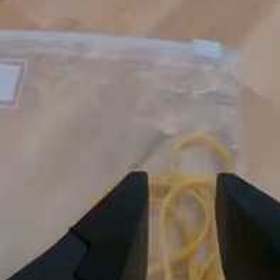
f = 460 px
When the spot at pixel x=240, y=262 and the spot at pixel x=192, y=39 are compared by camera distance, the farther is the spot at pixel x=192, y=39.
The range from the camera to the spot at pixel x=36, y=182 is 19.1cm.
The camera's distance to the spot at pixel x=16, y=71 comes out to 21.9cm.
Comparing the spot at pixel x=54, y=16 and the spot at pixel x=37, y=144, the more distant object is the spot at pixel x=54, y=16.
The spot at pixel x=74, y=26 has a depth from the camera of 23.6cm.
